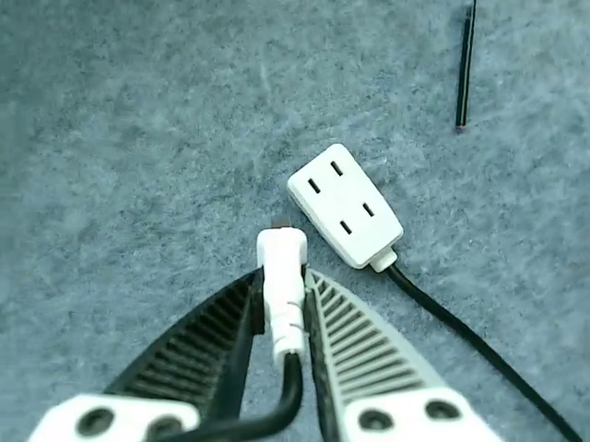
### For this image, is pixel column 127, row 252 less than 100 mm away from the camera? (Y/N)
N

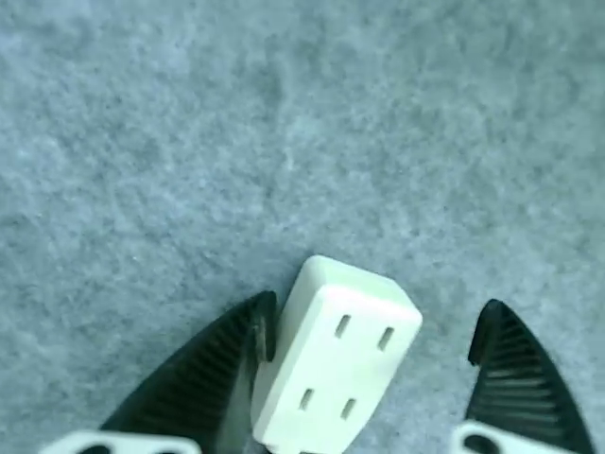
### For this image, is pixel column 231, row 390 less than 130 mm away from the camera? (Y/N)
Y

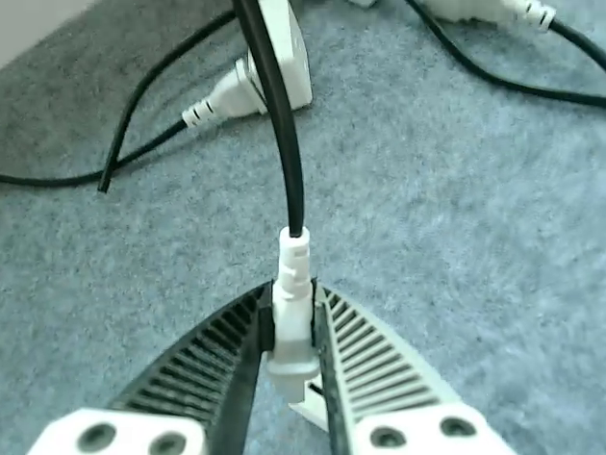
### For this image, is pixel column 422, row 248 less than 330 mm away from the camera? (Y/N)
Y

